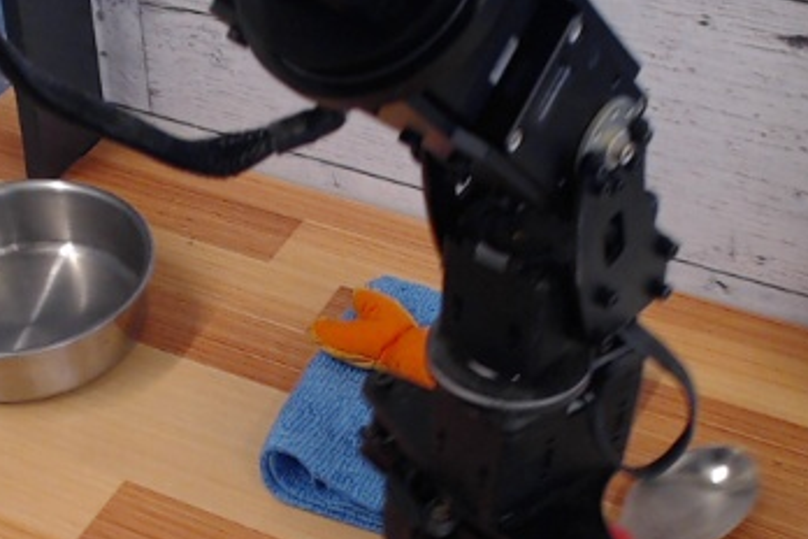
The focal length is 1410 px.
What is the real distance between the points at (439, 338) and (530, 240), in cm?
3.8
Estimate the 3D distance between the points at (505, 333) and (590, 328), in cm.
2.0
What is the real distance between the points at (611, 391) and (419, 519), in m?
0.067
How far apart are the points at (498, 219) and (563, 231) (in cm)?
1.5
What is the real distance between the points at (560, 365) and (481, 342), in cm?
2.0
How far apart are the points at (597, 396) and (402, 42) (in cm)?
15.2
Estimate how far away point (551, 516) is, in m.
0.360
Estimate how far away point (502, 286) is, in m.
0.314
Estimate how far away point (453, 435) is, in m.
0.355
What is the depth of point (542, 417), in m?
0.338
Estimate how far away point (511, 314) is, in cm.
31.6
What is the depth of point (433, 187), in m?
0.315
